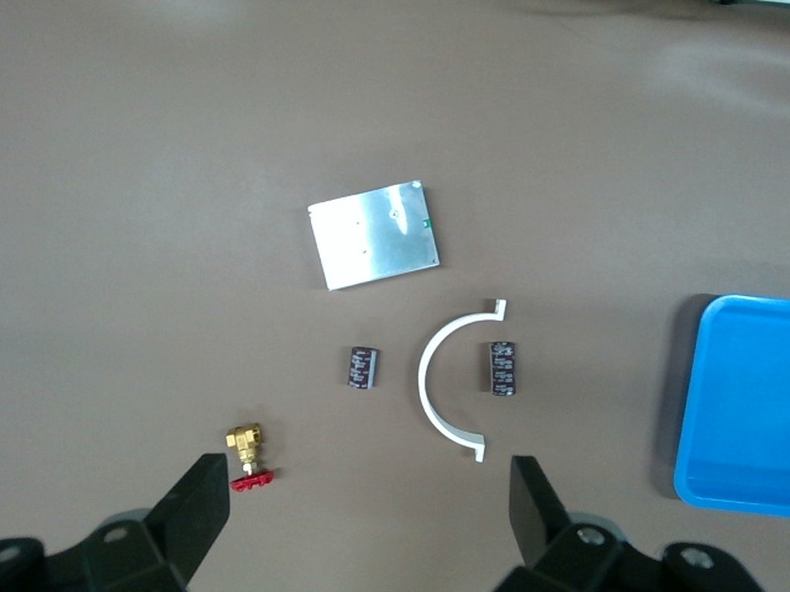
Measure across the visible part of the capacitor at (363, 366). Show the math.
Real span ≈ 5.0 cm
Edges: (361, 389), (365, 347)
Apparent span = √((365 - 361)² + (389 - 347)²) = 42 px
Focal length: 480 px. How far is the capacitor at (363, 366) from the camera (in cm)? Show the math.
Depth = focal length · real span / apparent span = 480 · 5.0 / 42 = 57.1 cm
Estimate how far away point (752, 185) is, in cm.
57.5
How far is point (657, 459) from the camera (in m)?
0.604
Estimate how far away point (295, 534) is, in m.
0.613
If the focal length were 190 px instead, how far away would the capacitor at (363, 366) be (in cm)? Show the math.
Depth = focal length · real span / apparent span = 190 · 5.0 / 42 = 22.6 cm
